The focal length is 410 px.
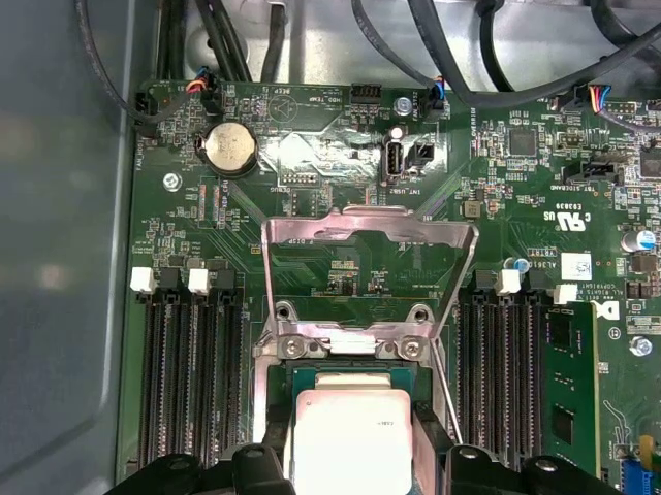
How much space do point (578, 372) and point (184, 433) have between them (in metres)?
0.15

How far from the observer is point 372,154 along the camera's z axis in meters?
0.17

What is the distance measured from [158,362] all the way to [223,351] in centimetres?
2.5

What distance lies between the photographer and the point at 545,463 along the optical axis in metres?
0.10

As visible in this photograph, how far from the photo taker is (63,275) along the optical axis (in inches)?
4.97

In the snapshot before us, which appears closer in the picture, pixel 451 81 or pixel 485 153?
pixel 451 81

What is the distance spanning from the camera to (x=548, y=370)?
6.18 inches

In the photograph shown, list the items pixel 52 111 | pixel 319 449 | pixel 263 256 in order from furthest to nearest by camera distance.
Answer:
1. pixel 263 256
2. pixel 319 449
3. pixel 52 111

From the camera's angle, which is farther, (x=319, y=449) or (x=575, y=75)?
(x=575, y=75)

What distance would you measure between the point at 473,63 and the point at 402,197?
0.257 feet

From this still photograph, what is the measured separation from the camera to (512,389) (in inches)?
6.35

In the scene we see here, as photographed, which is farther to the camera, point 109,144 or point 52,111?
point 109,144

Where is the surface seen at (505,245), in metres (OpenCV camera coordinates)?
(0.074, -0.002, 0.170)

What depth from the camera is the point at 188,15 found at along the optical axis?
0.19 meters

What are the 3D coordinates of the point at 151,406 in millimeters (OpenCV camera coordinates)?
(-68, 60, 156)

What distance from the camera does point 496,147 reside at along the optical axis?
17.4 cm

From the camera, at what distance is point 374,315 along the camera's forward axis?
166mm

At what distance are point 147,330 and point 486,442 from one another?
14.0 cm

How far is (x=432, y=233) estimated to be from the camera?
169 mm

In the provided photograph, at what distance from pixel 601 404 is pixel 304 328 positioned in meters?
0.13

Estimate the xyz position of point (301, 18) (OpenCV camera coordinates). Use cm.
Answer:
(-1.3, -10.9, 19.0)

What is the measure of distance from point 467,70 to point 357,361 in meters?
0.14

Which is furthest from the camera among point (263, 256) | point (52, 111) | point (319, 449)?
point (263, 256)
